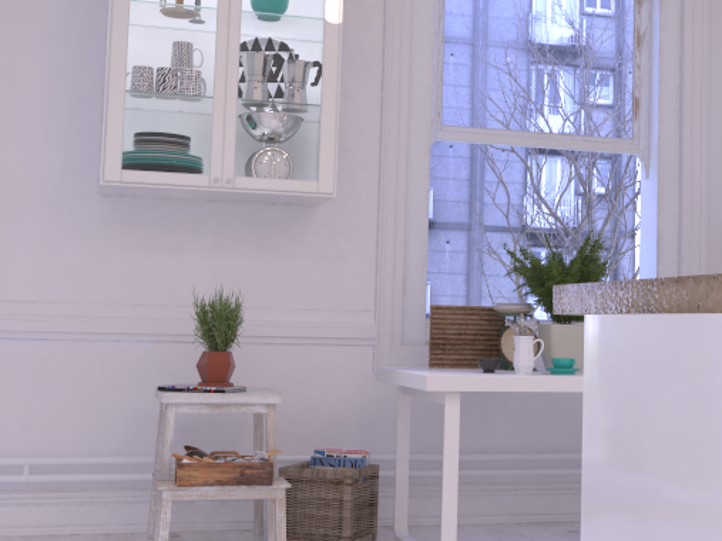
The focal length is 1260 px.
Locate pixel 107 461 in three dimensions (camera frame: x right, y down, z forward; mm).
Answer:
(-912, 692, 4755)

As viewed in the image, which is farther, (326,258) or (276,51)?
(326,258)

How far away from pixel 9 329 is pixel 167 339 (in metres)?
0.56

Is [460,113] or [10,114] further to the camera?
[460,113]

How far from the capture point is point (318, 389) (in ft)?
16.4

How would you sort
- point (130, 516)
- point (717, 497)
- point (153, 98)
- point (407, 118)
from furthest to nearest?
point (407, 118), point (130, 516), point (153, 98), point (717, 497)

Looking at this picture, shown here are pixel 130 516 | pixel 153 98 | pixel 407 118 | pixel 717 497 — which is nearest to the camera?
pixel 717 497

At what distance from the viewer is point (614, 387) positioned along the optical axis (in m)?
1.68

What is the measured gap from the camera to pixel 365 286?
5039mm

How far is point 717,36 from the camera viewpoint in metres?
5.40

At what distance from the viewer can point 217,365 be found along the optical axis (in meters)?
4.39

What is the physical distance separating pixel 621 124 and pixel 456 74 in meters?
0.78

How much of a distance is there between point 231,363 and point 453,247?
4.34 m

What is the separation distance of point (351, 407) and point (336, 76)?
1.30 m

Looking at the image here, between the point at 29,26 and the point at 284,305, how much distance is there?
1407mm

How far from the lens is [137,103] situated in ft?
14.7

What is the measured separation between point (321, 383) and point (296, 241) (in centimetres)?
56

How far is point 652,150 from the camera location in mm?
5413

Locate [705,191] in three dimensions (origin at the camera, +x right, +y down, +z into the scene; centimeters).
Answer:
(149, -34, 535)

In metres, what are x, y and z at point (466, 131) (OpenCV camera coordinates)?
(0.44, -0.59, 5.29)

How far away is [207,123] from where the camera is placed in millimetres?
4540

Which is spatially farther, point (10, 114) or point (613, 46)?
point (613, 46)

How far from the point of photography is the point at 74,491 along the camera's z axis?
4789mm
